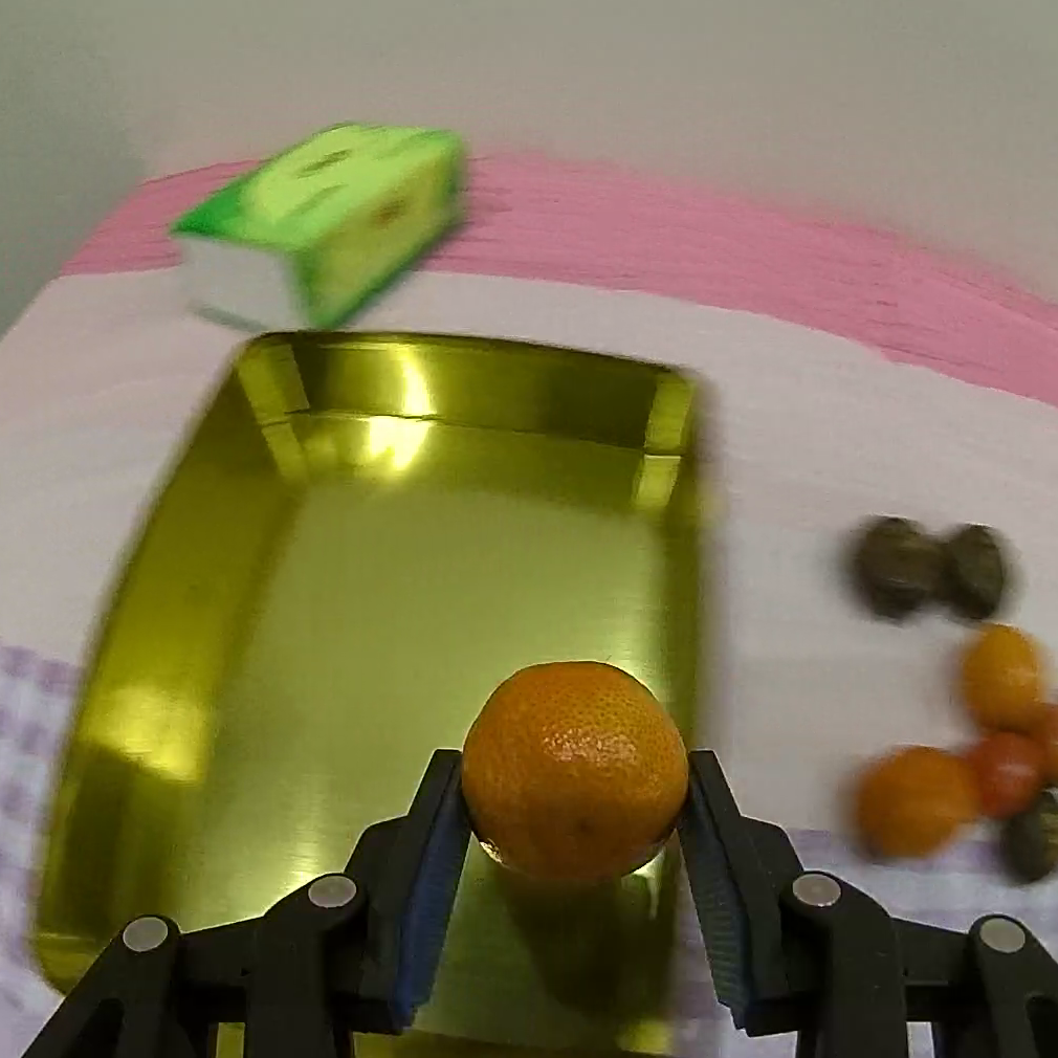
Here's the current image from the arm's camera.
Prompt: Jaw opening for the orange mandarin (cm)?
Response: about 3.8 cm

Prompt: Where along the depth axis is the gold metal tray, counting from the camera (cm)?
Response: about 21.4 cm

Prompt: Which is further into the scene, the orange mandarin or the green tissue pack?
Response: the green tissue pack

